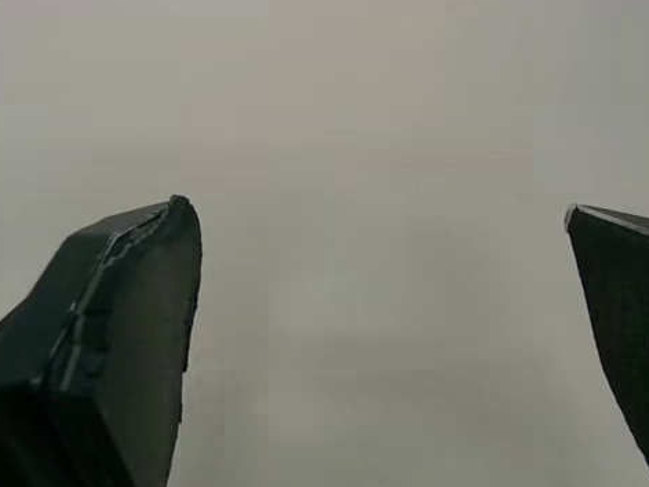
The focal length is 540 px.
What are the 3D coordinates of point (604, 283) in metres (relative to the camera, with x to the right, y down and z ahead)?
(0.044, 0.006, 0.083)

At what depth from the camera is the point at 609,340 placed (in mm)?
81

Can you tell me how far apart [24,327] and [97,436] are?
0.55 inches

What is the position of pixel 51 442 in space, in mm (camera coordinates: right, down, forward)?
(-29, 21, 57)

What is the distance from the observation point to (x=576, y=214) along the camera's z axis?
93 millimetres

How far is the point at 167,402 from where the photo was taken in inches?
2.99

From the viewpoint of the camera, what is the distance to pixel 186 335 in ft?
0.288

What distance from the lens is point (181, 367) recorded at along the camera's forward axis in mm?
84

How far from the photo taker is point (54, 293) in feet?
0.207

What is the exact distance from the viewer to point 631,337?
0.075 metres

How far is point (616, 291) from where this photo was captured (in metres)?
0.079

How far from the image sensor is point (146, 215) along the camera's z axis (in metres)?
0.083

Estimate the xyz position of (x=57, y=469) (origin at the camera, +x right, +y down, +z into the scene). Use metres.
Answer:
(-0.029, 0.024, 0.059)
